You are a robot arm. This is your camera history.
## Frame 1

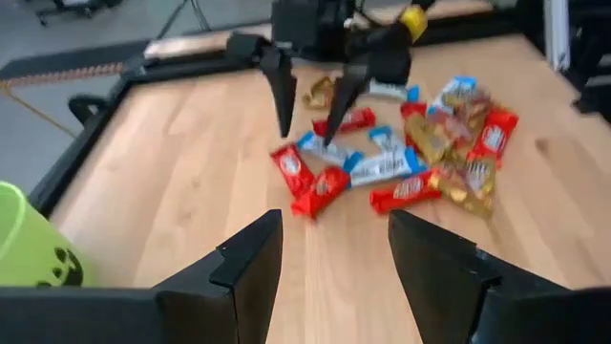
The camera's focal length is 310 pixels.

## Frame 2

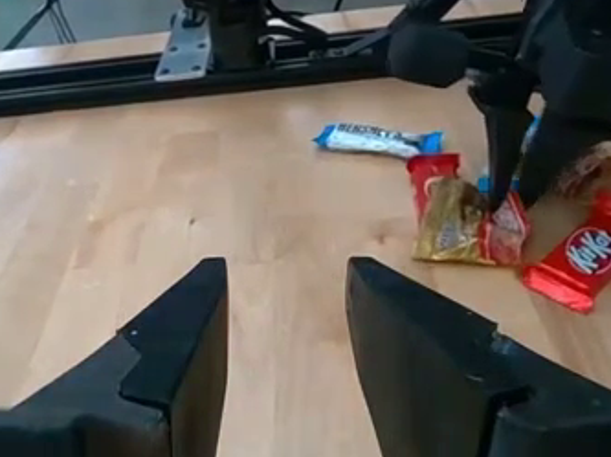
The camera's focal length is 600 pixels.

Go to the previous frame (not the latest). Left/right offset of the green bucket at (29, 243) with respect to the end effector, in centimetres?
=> left: 24.6
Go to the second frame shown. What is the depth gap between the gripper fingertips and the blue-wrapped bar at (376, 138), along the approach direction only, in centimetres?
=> 34.7
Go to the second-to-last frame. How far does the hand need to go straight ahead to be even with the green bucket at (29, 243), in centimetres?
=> 12.6
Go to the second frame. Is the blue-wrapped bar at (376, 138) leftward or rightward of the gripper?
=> right
